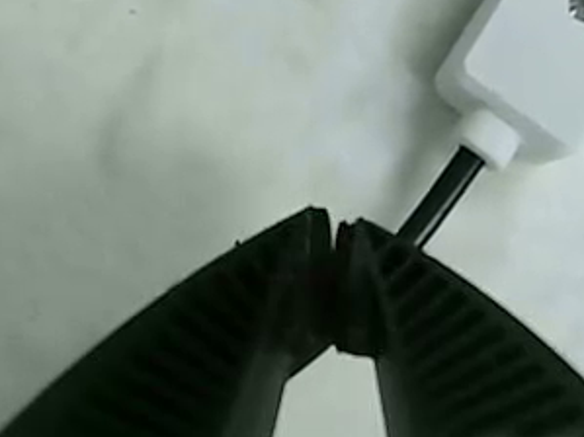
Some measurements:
Seen from the camera, the white outlet socket at (573, 20) lies at a depth of 15.5 cm.
The camera's distance to the surface at (309, 235) comes out to 12.9 cm.
The white outlet socket at (573, 20) lies at a distance from the surface at (30, 53) of about 10.0 cm.
The picture puts the surface at (495, 203) at a depth of 17.0 cm.
The surface at (512, 348) is at a depth of 10.4 cm.
Going straight from the surface at (512, 348) to the surface at (16, 244) covers 9.5 cm.
Along the camera's viewing axis, the surface at (30, 53) is 16.6 cm out.
